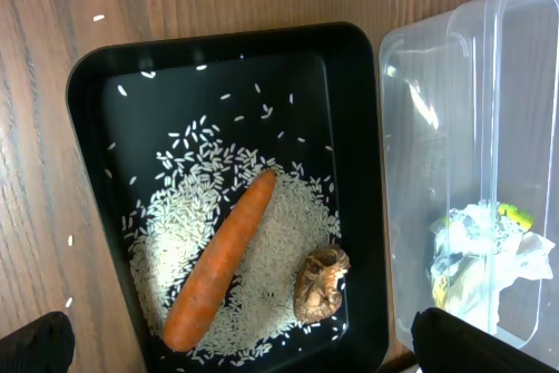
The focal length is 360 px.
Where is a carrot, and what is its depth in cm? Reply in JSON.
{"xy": [193, 311], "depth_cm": 23.0}
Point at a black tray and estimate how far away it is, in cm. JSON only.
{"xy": [310, 61], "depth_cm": 25.8}
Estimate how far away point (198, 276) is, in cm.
23.4
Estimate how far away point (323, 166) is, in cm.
28.0
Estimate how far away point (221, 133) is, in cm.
24.0
